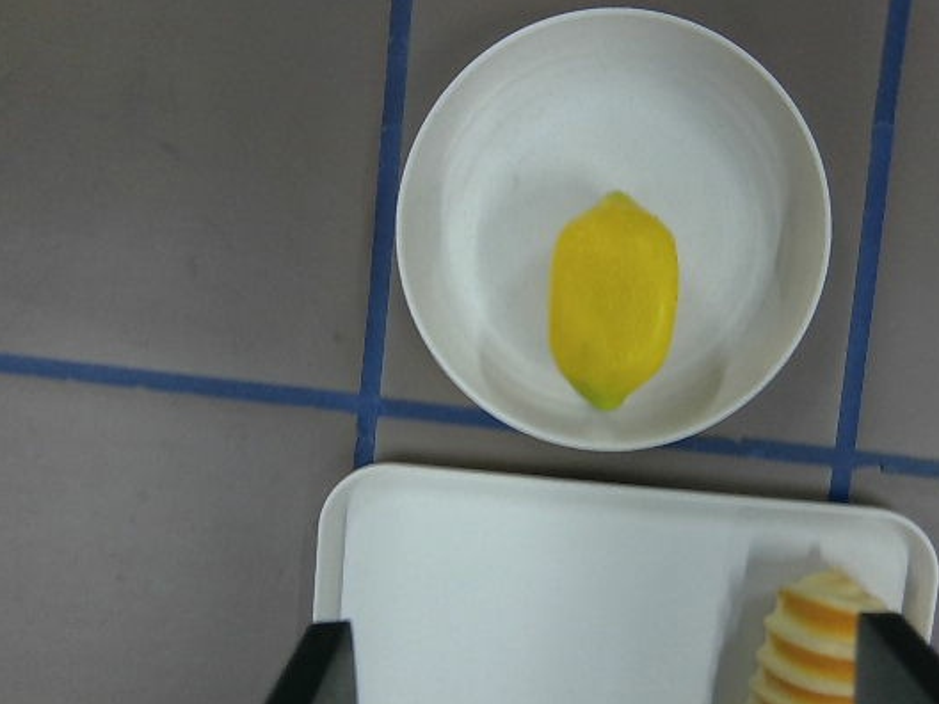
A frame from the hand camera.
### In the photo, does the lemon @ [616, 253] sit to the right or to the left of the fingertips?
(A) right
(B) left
A

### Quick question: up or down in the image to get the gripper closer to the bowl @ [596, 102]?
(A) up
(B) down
A

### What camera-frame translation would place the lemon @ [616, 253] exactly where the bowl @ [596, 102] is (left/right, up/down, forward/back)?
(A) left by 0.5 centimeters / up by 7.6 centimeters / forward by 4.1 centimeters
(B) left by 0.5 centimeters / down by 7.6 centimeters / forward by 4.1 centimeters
A

